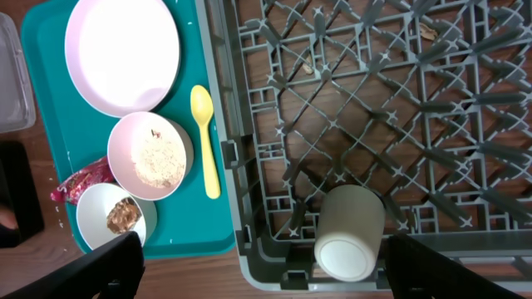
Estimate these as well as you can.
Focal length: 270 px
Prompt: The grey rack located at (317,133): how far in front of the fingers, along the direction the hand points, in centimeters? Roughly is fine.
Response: 25cm more.

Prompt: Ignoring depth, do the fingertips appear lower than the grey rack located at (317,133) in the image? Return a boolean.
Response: True.

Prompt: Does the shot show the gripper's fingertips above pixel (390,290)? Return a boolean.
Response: True.

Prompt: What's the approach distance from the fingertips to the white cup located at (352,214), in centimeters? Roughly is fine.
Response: About 15cm, forward only.

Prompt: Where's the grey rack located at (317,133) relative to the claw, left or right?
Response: Right, judging by the image.

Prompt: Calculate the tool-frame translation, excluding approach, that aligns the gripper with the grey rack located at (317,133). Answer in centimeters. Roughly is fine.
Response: Move 7cm right and 5cm down.

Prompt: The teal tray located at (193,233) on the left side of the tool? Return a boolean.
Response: True

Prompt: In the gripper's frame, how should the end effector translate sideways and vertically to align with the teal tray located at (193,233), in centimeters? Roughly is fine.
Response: Move the gripper 11cm left and 22cm down.

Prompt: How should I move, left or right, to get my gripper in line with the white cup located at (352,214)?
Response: Hmm, right.

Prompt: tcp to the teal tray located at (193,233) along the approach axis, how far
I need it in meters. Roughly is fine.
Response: 0.25m in the pointing direction.

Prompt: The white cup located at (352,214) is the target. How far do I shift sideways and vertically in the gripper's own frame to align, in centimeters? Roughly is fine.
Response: The gripper should go 9cm right and 10cm down.

